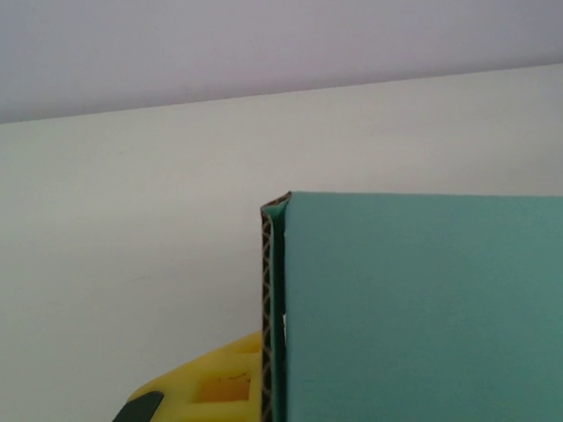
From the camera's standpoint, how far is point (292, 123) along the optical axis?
485mm

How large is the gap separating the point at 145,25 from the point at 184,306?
0.35m

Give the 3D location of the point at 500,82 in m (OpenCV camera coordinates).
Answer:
(0.371, -0.218, 0.625)

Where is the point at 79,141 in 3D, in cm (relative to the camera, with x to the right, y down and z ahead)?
(-23.4, -8.1, 42.6)

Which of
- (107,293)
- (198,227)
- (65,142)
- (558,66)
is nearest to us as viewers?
(107,293)

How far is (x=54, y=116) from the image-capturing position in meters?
0.49

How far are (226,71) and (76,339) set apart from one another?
39.0 centimetres

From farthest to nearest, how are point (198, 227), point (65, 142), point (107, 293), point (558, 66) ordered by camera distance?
point (558, 66) → point (65, 142) → point (198, 227) → point (107, 293)

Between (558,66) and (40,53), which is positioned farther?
(558,66)

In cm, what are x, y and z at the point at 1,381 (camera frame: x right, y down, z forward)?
(-18.5, 11.3, 24.1)

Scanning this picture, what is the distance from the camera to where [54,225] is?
13.25 inches

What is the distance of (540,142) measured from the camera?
49.9 centimetres

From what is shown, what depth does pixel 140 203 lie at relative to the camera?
364 millimetres

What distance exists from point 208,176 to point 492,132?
1.285ft

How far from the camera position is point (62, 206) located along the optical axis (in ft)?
1.16

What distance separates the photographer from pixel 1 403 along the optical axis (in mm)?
232

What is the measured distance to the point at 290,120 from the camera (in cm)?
49.0

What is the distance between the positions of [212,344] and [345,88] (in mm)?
437

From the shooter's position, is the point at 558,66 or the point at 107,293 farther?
the point at 558,66

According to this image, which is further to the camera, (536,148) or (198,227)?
(536,148)

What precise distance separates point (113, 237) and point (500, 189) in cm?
41.4

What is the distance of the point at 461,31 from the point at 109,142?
528mm

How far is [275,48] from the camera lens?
510 millimetres
